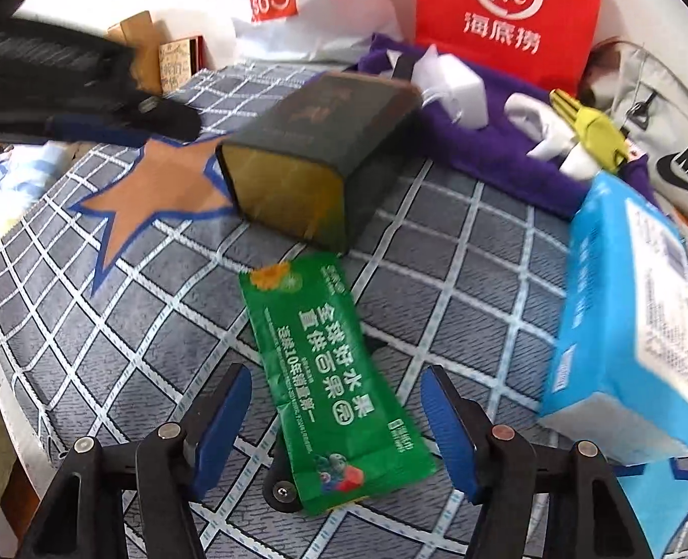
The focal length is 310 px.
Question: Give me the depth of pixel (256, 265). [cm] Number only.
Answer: 17.2

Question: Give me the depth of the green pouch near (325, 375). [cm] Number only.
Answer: 13.3

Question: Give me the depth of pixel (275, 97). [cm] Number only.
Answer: 29.6

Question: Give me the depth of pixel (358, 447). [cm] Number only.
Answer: 11.4

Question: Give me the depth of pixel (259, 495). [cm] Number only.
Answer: 10.8

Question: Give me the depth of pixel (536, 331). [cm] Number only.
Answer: 14.8

